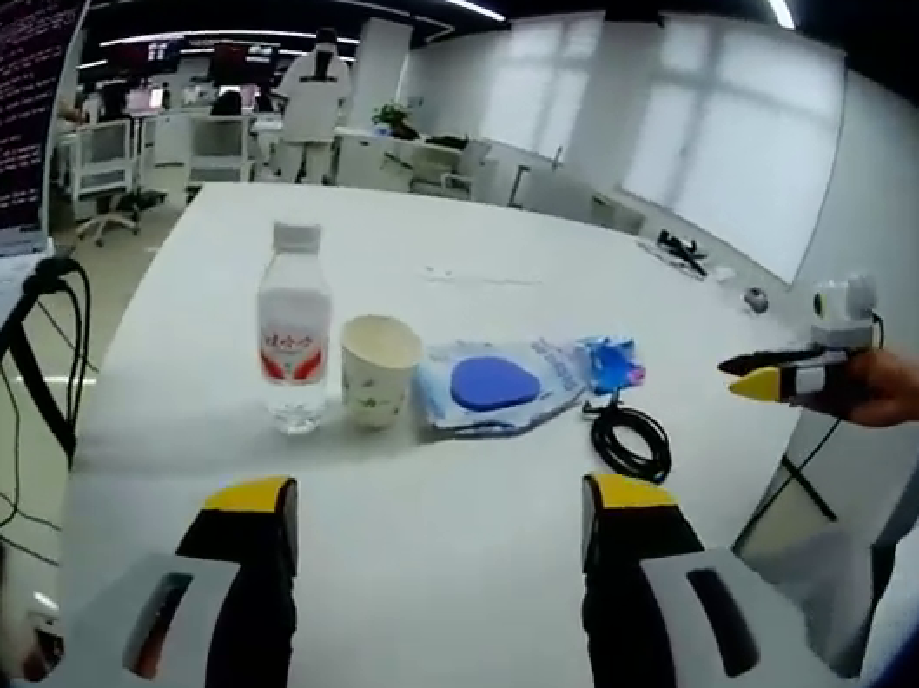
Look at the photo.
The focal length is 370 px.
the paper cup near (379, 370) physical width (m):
0.057
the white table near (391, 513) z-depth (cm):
24.8
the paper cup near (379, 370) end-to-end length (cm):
9.9
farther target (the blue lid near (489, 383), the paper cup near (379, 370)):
blue lid
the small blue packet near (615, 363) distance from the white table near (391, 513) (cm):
39.9
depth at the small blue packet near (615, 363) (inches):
19.7
